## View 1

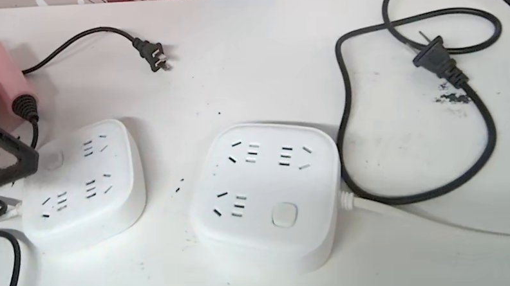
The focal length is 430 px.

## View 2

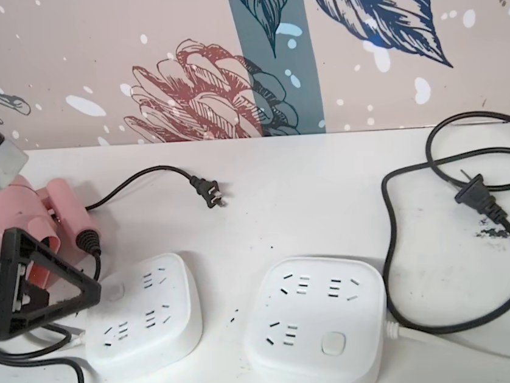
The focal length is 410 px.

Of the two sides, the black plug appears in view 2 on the right.
